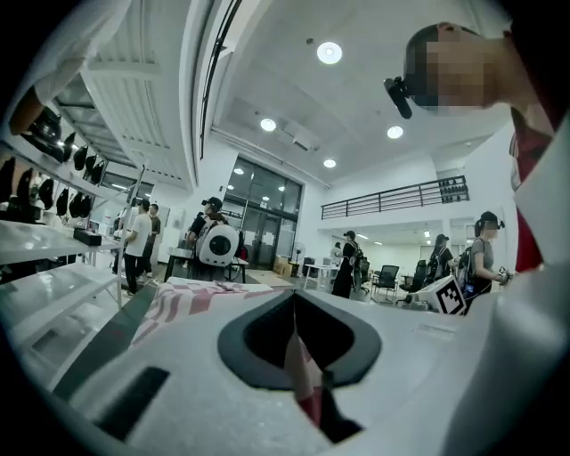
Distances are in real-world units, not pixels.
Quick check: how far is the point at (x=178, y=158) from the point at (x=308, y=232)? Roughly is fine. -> roughly 5.5 m
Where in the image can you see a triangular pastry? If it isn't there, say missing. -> missing
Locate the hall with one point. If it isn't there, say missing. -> (x=348, y=263)
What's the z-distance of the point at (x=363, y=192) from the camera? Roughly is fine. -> 5.1 m from the camera.
